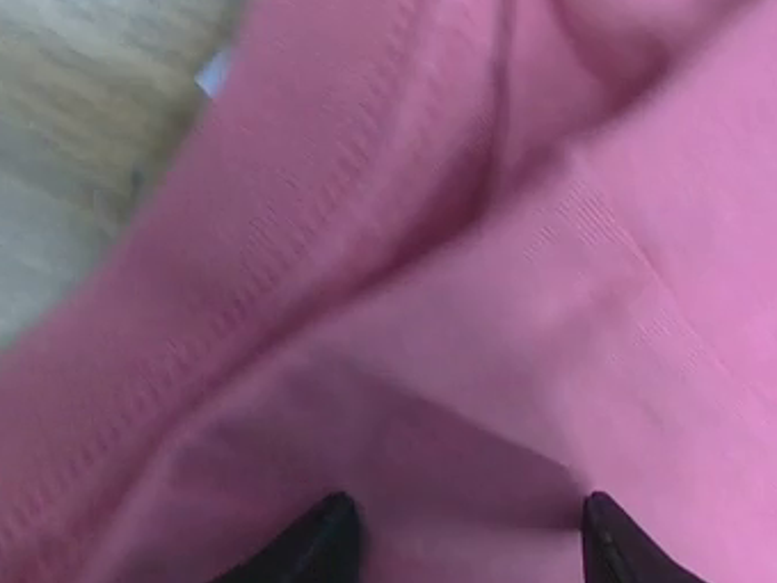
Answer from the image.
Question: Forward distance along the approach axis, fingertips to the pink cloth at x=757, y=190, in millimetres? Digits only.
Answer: 42

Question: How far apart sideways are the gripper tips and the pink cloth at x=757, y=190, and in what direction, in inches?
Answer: right 1.9

